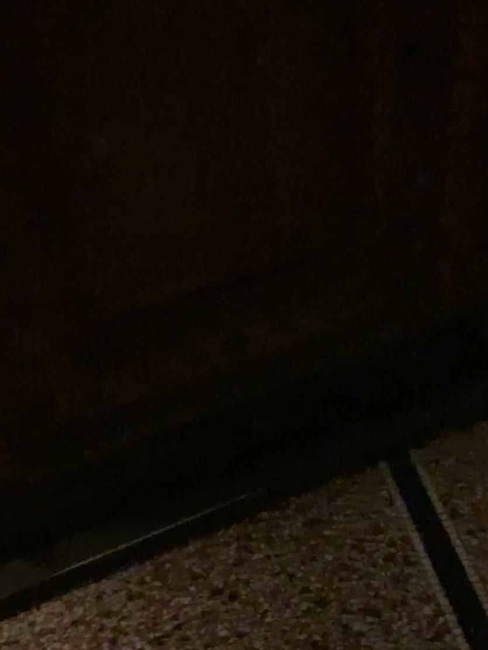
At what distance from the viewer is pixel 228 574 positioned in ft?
5.56

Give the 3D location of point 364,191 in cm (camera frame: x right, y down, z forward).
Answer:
(20, -22, 161)

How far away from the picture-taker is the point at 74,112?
4.22ft

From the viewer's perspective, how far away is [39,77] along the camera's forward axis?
1.23 m

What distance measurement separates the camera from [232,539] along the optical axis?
1.76 m

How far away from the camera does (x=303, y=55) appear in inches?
55.7

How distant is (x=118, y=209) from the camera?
1.41 m

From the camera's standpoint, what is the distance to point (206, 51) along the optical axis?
134 cm

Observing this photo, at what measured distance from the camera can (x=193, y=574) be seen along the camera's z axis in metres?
1.70

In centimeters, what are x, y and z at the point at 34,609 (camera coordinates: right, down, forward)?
(-38, 51, 165)

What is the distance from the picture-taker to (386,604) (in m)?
1.62
